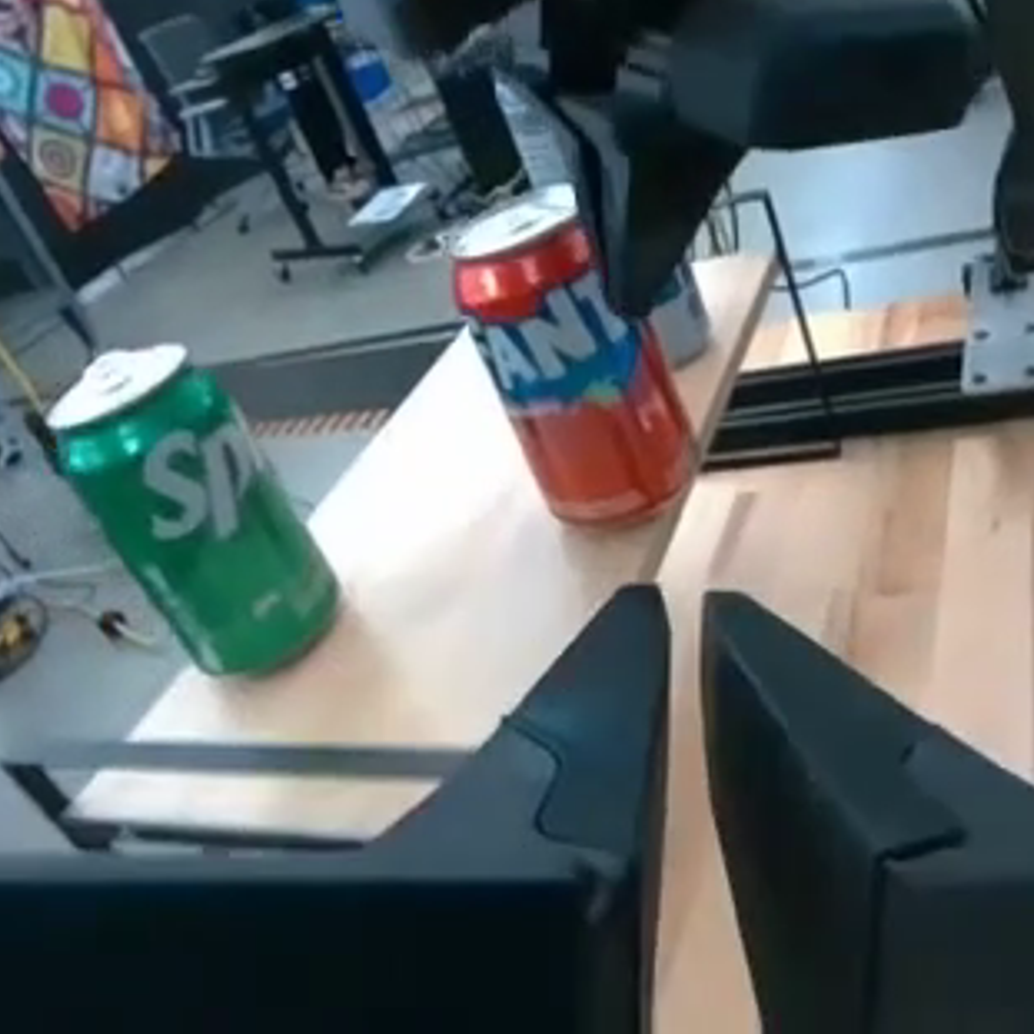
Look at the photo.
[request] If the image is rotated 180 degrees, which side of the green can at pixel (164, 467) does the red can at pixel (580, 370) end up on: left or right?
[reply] left
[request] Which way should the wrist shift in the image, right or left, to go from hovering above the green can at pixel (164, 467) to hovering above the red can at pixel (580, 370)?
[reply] right
